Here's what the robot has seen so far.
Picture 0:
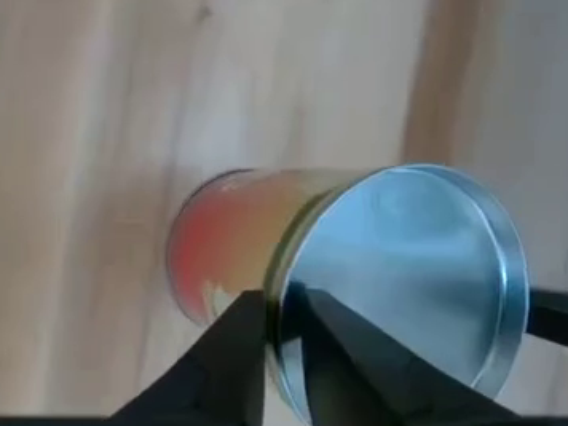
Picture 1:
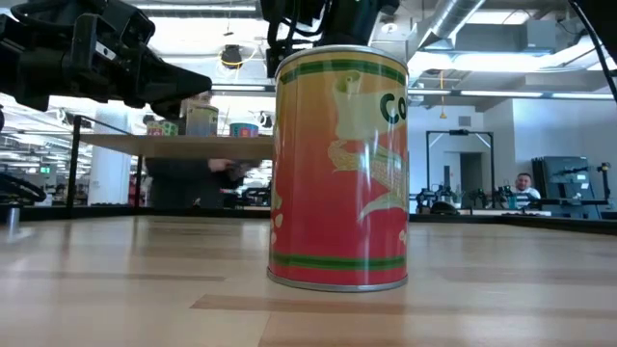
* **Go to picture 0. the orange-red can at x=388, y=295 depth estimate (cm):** 12.4
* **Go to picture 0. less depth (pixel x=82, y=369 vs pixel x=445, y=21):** pixel x=82, y=369
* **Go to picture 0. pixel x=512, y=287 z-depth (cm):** 13.3
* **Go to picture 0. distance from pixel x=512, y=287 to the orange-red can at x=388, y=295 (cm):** 3.3
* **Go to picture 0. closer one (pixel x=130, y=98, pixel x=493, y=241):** pixel x=493, y=241
